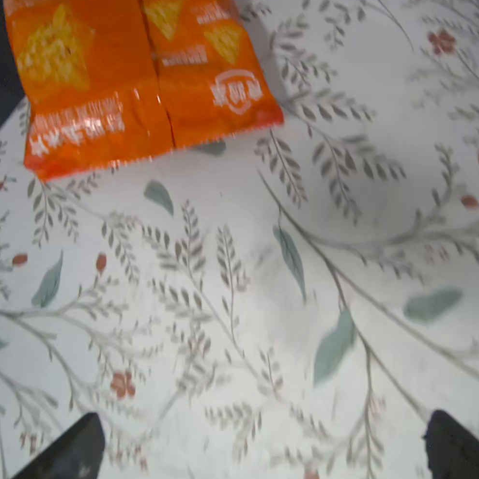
Looking at the image, how far left or right of the fingertips is the small orange packet at (x=140, y=64)? Answer in a sentence.
Relative to the jaws, the side-to-side position of the small orange packet at (x=140, y=64) is 0.057 m left.
Would the jaws have to travel up or down in the wrist-cam image to be aimed directly at the small orange packet at (x=140, y=64)? Answer in a sentence.
Seen from the hand camera, aiming at the small orange packet at (x=140, y=64) calls for a shift up.
How far forward is the small orange packet at (x=140, y=64), measured from the fingertips along where the gripper points? Answer in a sentence.
Along the gripper's pointing direction, the small orange packet at (x=140, y=64) lies ahead of the fingertips by 0.115 m.
